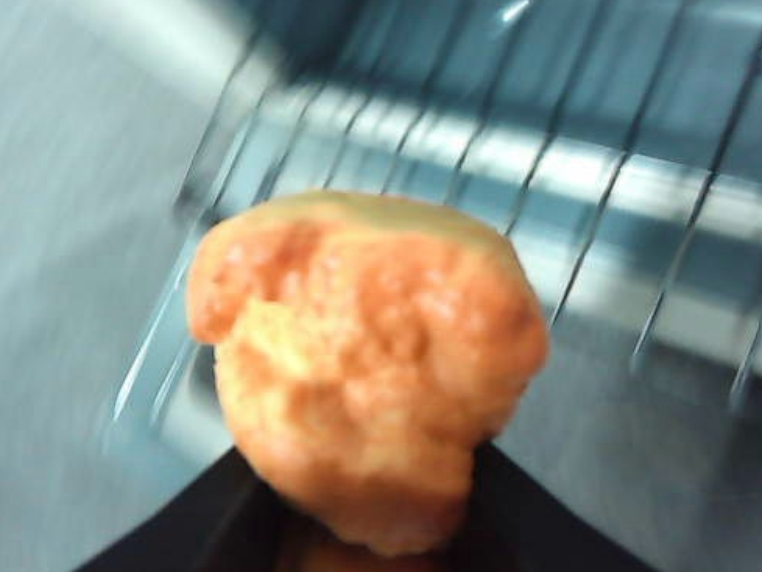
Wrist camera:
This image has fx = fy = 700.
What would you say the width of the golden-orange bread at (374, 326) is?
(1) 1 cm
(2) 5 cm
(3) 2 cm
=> 2
